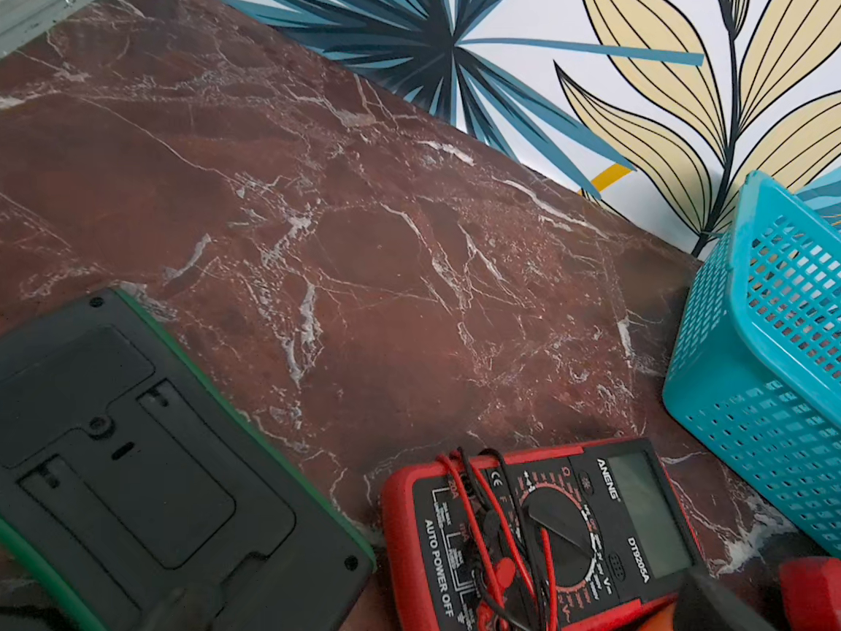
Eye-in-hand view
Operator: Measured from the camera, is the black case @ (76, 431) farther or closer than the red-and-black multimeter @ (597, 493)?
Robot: closer
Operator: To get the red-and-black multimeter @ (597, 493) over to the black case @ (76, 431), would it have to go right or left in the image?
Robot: left
